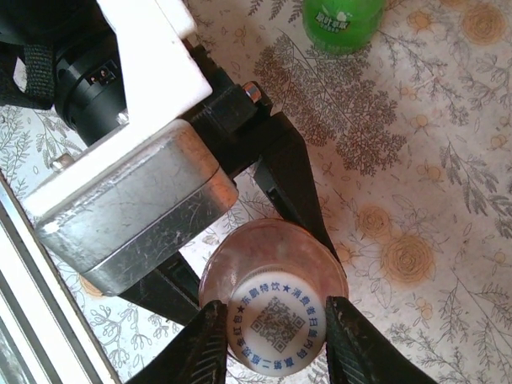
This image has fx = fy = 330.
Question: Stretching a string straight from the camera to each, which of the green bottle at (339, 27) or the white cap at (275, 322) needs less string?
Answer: the white cap

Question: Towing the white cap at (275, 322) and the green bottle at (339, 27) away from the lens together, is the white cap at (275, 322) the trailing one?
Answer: yes

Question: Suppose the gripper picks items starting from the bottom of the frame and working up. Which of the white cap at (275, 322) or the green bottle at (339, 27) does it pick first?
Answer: the white cap

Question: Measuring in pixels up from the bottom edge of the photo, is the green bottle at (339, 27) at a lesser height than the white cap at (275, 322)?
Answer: no

